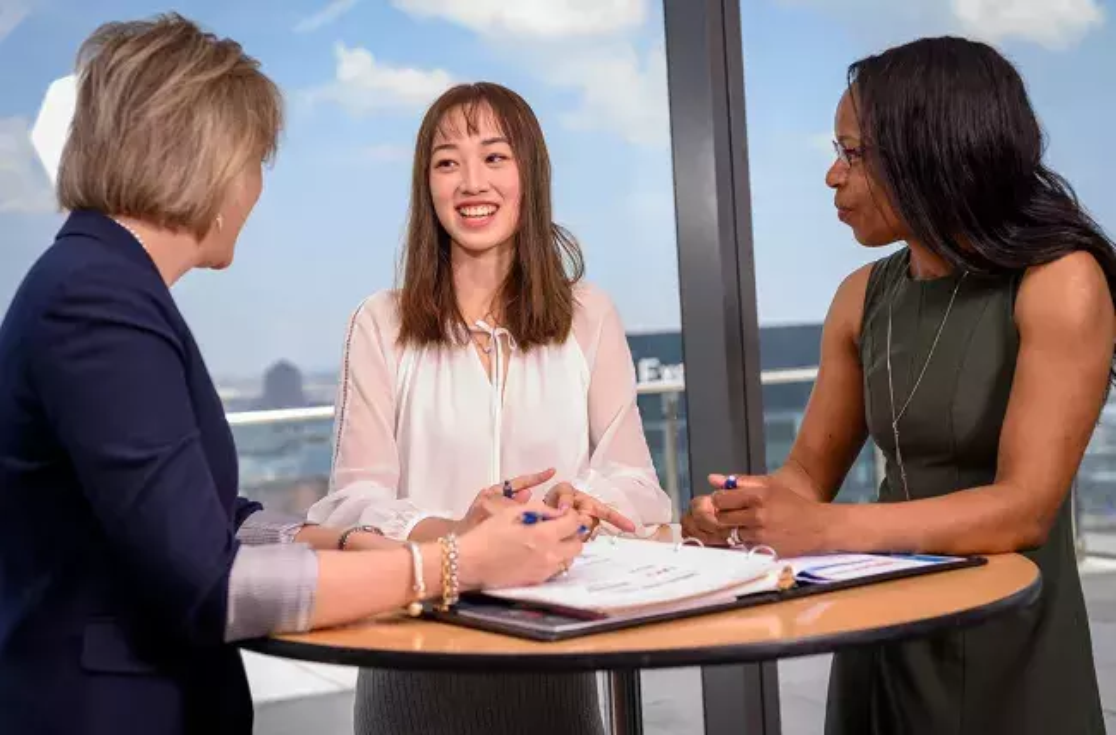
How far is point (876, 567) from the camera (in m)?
1.688
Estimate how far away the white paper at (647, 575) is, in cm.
155.4
